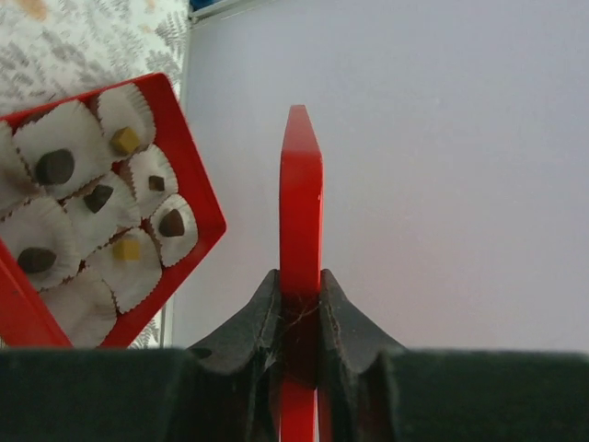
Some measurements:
Query: Of the two, the spot at pixel (311, 219) and the spot at pixel (545, 218), which is closest to the camera? Answer in a sentence.
Result: The spot at pixel (311, 219) sits closer.
Query: The spot at pixel (263, 219) or the spot at pixel (29, 89), farther from camera? Answer in a sentence.
Result: That would be the spot at pixel (263, 219).
Query: How far into the scene is the spot at pixel (565, 236), counting from the camera? Round it. Tell me briefly.
Result: 40 cm from the camera.
Query: Distance of the spot at pixel (311, 219) relative to the spot at pixel (29, 89)? Round it. Tell me briefly.
Result: Close to 36 cm.
